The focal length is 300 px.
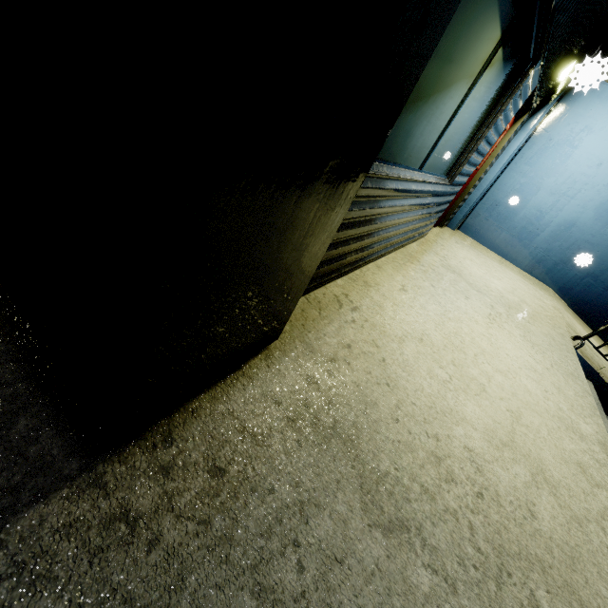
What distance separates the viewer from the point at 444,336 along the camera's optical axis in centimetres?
288

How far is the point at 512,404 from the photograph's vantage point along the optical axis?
97.7 inches

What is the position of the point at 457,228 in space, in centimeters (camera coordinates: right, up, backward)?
(392, 193, -777)

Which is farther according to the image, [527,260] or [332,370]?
[527,260]

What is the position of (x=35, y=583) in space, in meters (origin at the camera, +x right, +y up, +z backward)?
(-0.70, -0.73, -0.80)

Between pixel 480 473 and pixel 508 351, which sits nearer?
pixel 480 473

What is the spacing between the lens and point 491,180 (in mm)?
6762

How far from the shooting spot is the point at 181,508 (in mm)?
1048

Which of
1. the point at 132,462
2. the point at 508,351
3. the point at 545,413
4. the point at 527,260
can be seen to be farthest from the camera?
the point at 527,260

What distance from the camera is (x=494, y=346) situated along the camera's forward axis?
10.5 ft

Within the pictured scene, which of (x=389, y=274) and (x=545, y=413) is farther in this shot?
(x=389, y=274)

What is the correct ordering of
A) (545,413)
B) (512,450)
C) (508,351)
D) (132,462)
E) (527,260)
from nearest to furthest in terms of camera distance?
(132,462)
(512,450)
(545,413)
(508,351)
(527,260)

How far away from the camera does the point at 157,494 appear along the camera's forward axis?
1049 millimetres

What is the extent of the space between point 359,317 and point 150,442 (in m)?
1.74

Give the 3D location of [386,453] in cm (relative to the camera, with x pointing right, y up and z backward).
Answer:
(43, -78, -158)

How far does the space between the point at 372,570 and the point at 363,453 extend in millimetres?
456

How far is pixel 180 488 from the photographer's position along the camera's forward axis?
109cm

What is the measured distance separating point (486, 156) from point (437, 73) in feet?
15.8

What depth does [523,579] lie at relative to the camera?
1.38 meters

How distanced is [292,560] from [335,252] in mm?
1809

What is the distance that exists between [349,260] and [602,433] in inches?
110

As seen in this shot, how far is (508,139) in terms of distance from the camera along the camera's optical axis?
5.82 metres

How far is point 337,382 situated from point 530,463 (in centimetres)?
144
